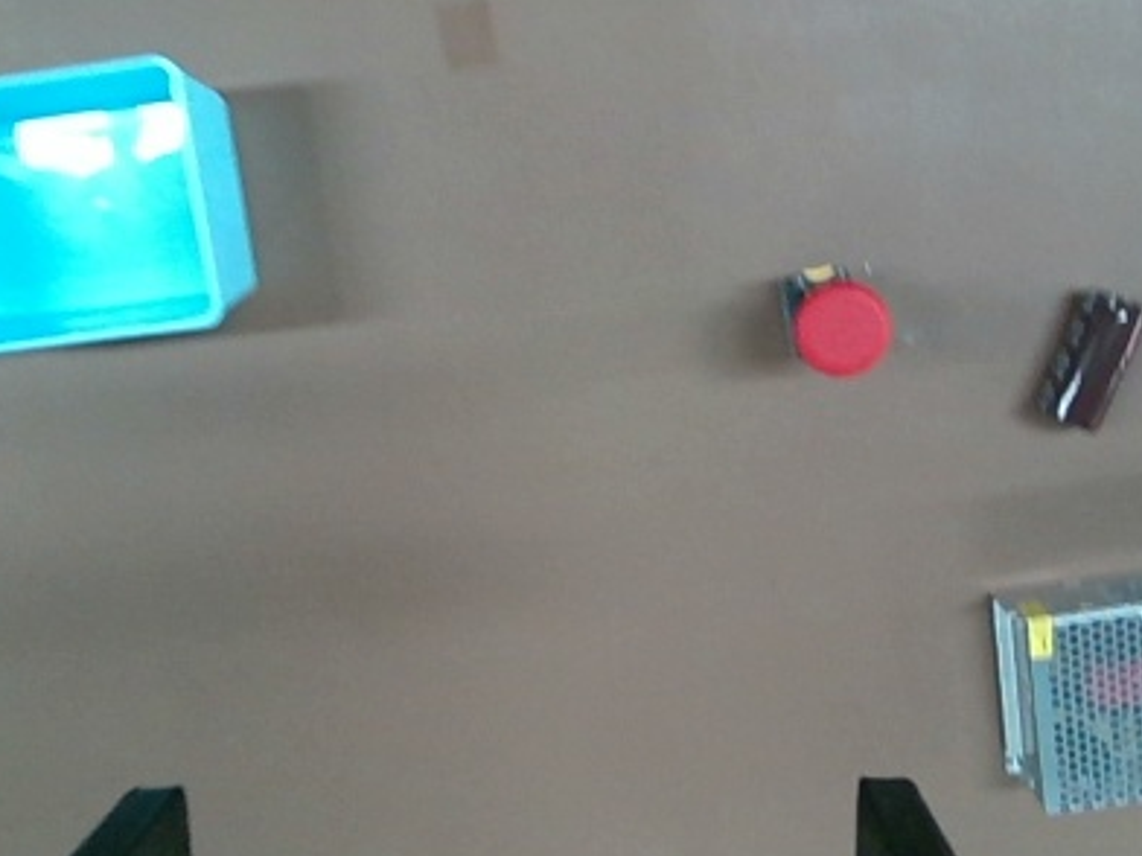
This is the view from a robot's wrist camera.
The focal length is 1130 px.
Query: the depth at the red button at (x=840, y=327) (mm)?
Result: Approximately 449 mm
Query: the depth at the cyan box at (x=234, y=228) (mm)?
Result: Approximately 495 mm
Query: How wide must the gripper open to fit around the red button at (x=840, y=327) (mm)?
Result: Approximately 40 mm
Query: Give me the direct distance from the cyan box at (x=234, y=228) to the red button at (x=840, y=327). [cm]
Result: Approximately 26.4 cm
